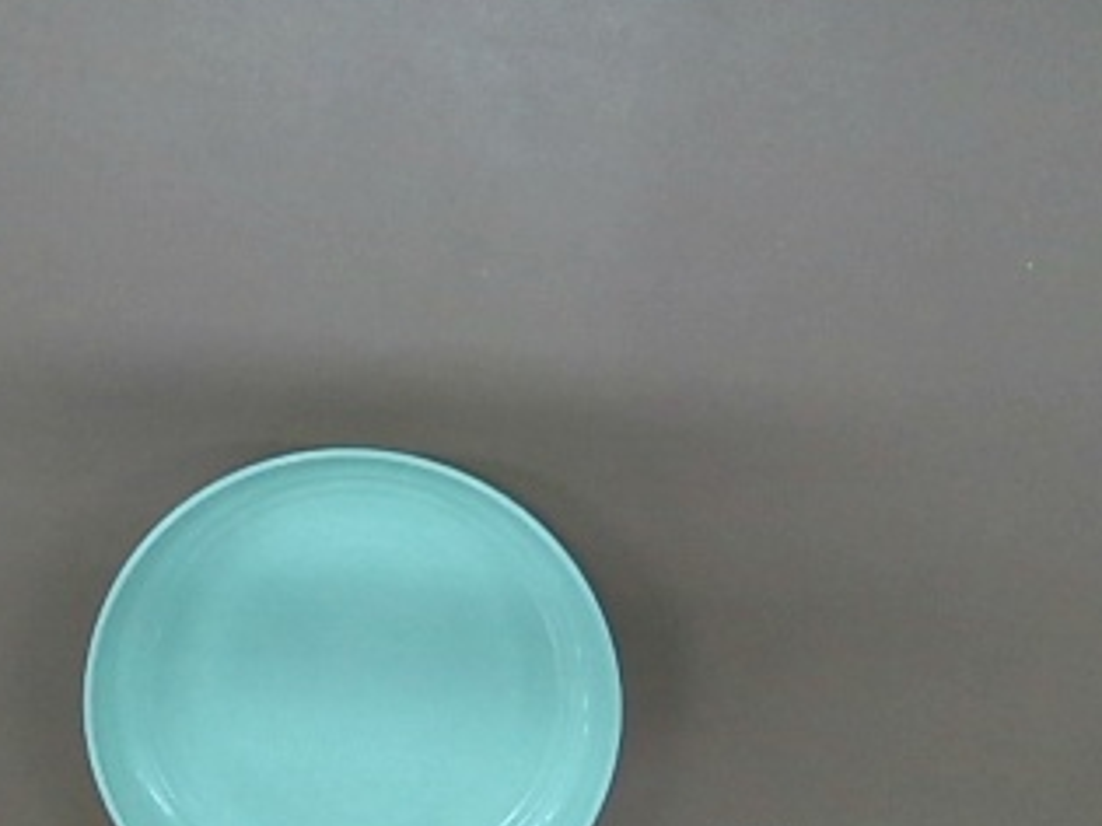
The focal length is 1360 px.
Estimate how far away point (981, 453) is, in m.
0.507
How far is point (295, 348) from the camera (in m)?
0.507
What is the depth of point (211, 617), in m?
0.515
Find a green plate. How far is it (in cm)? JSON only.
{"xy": [355, 698], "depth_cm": 51.9}
